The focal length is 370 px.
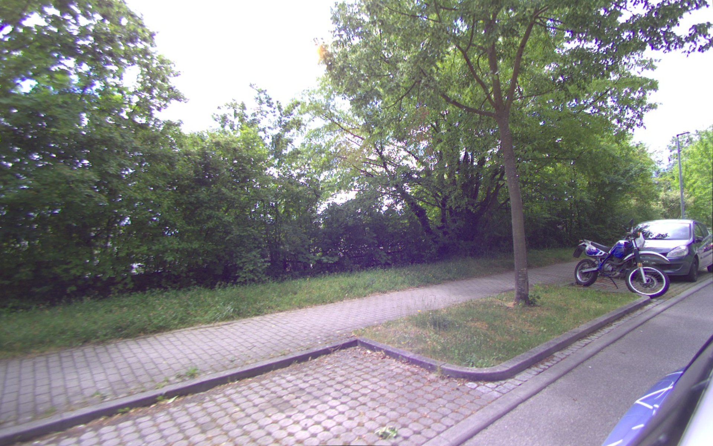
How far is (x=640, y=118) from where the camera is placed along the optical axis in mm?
10862

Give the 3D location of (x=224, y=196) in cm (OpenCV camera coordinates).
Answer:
(-272, -46, 787)

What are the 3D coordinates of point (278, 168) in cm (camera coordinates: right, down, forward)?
(-238, -157, 1193)

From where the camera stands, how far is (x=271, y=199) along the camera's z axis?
35.7 ft

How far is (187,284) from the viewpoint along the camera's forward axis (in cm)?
807

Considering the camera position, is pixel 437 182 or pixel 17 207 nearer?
pixel 17 207

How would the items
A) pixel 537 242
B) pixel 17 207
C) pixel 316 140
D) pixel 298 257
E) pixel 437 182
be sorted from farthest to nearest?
pixel 537 242 > pixel 316 140 > pixel 437 182 > pixel 298 257 > pixel 17 207

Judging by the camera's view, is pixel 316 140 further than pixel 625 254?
Yes

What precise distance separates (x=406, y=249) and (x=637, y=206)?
46.6 feet

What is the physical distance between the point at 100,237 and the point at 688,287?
492 inches

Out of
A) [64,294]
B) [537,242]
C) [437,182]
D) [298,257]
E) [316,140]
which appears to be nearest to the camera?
[64,294]

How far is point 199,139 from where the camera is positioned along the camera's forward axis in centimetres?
782

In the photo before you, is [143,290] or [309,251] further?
[309,251]

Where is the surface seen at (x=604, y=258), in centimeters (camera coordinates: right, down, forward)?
(565, 85, 825)

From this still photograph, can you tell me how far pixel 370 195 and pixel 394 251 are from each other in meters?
4.01

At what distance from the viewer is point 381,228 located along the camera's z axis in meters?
14.0

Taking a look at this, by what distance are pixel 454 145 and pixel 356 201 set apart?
12.0ft

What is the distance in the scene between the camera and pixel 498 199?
17.6 m

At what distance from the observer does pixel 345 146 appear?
49.2ft

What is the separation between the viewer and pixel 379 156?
1412 centimetres

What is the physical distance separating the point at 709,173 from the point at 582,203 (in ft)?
75.6

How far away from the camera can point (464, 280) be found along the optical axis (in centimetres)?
899

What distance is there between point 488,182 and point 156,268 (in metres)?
8.78
